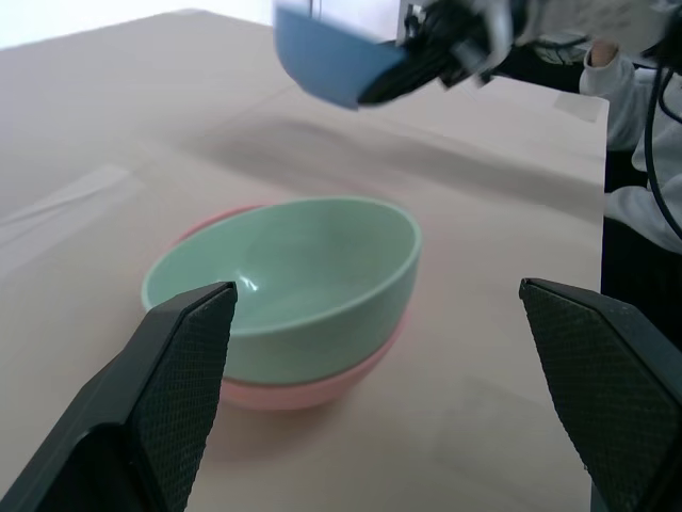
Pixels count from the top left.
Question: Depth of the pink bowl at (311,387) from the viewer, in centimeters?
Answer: 18.2 centimeters.

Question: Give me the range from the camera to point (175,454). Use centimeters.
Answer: 6.6 centimeters.

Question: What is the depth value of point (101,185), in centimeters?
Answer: 39.0 centimeters.

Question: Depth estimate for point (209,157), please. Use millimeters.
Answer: 437 millimeters.

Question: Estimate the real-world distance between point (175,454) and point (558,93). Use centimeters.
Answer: 86.6 centimeters.

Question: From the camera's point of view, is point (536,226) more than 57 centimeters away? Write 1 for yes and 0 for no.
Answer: 0

